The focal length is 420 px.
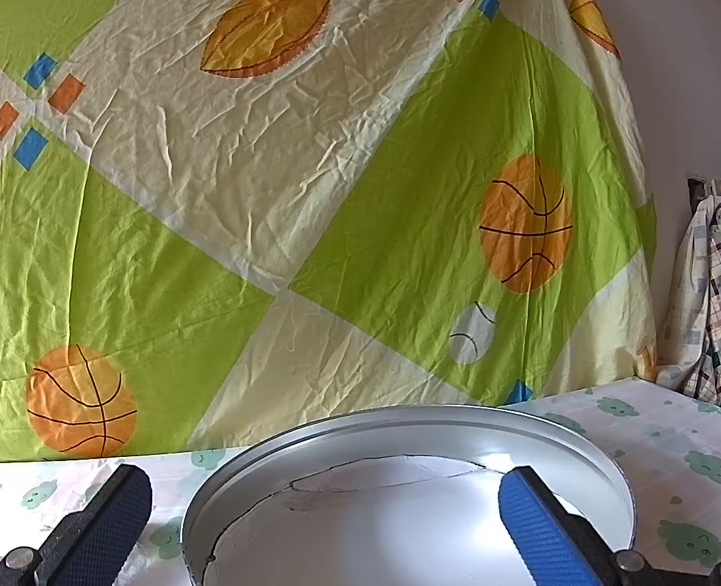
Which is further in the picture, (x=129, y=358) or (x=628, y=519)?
(x=129, y=358)

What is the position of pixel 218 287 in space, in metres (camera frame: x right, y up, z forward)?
(-0.140, 0.007, 0.400)

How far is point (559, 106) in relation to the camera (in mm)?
463

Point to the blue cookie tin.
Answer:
(386,574)

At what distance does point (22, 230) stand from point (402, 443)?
45.3cm

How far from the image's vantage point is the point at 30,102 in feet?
1.08

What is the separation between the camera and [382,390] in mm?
467

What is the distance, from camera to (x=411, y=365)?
0.47 meters

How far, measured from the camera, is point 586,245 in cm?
48.3

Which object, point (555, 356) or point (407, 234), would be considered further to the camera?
point (555, 356)

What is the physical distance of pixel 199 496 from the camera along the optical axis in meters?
0.23

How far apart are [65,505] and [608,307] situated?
67.6 cm

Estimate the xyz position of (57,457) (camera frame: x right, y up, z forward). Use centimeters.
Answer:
(-37.0, -19.1, 38.5)

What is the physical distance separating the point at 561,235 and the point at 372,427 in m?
0.33

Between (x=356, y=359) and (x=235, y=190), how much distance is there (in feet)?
0.73

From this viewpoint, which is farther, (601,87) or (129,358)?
(601,87)

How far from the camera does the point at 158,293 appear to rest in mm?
383

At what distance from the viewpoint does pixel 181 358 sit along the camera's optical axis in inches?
15.89
